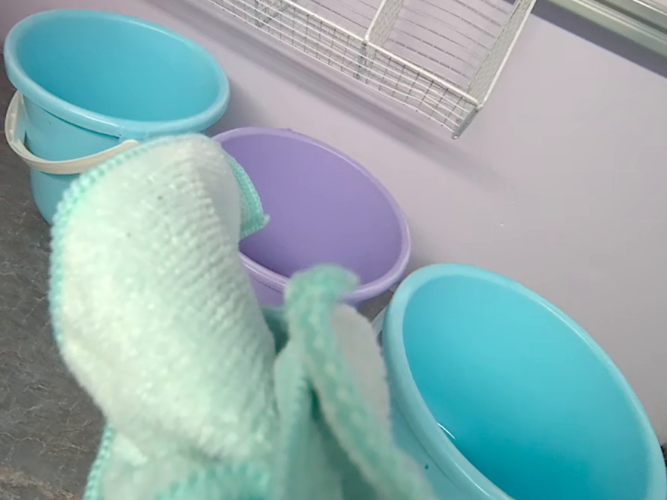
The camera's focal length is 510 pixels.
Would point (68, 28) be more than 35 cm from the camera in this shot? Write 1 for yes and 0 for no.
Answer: 1
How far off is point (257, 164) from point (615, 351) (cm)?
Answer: 52.5 cm.
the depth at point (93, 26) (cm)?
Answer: 56.5 cm.
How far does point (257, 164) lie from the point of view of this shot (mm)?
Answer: 541 mm.
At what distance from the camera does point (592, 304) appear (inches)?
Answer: 27.5 in.
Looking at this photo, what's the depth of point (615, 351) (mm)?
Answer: 721 mm.
